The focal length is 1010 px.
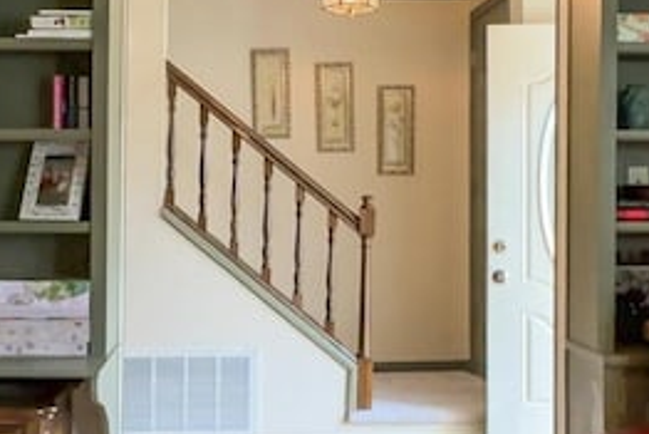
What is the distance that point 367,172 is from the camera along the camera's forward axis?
21.9ft

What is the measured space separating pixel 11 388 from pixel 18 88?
101 centimetres

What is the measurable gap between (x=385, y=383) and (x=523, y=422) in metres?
1.34

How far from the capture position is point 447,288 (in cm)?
672

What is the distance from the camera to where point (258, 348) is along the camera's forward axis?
16.7 ft

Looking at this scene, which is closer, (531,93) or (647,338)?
(647,338)

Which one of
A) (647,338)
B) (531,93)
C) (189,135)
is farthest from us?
(189,135)

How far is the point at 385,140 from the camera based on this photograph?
21.9ft

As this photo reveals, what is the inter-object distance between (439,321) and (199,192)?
6.24 feet

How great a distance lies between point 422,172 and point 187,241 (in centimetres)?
217

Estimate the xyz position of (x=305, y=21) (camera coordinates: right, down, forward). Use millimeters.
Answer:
(-129, -1247, 6627)

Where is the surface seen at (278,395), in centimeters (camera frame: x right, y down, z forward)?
(-24, 91, 510)

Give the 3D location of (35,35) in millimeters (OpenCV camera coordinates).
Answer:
(-902, -562, 3154)

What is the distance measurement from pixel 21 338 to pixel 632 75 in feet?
7.36

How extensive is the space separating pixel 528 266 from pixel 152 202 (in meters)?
1.89

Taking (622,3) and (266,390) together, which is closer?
(622,3)

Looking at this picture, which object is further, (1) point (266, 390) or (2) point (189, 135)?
(2) point (189, 135)

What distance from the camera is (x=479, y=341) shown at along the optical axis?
6.49 metres

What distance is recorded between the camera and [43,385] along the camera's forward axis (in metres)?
3.02

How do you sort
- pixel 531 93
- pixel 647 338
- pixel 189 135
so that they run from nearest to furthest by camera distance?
pixel 647 338, pixel 531 93, pixel 189 135

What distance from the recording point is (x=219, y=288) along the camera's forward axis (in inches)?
199

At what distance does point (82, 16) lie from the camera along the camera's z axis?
3189mm

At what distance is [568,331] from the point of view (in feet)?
11.5
